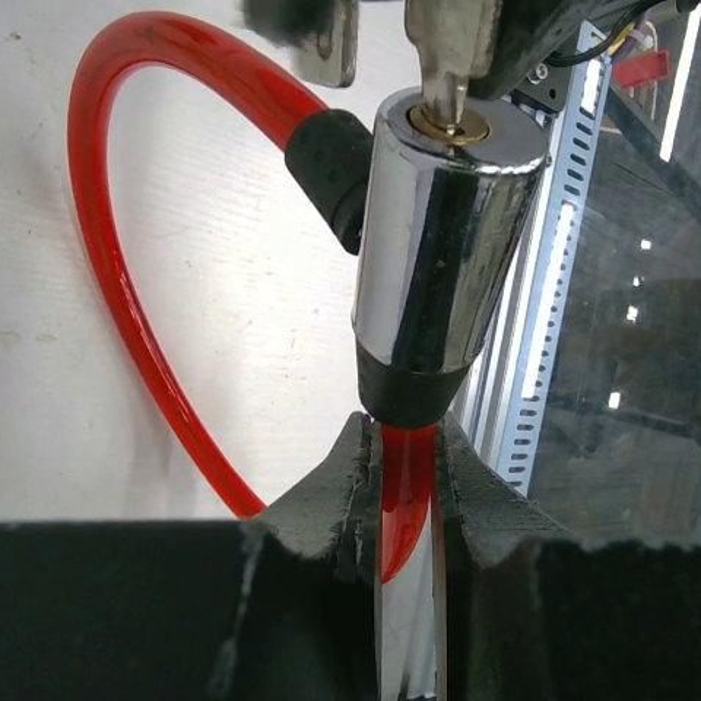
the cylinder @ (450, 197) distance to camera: 7.7 centimeters
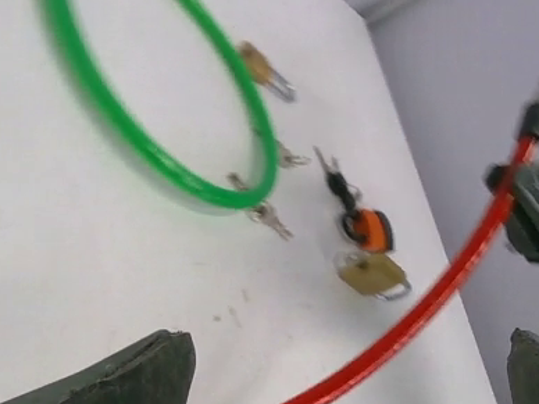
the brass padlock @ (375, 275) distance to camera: 48.8 centimeters
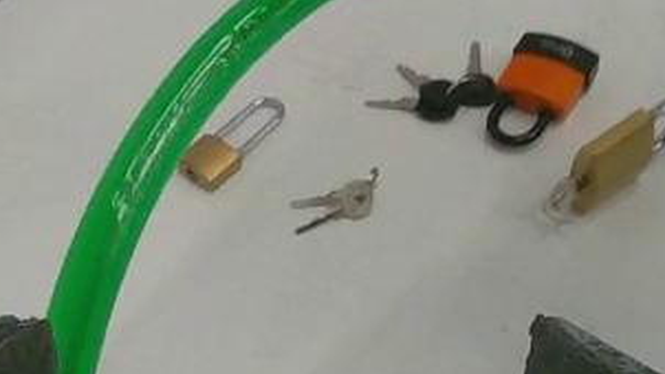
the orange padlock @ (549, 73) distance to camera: 47.5 centimeters
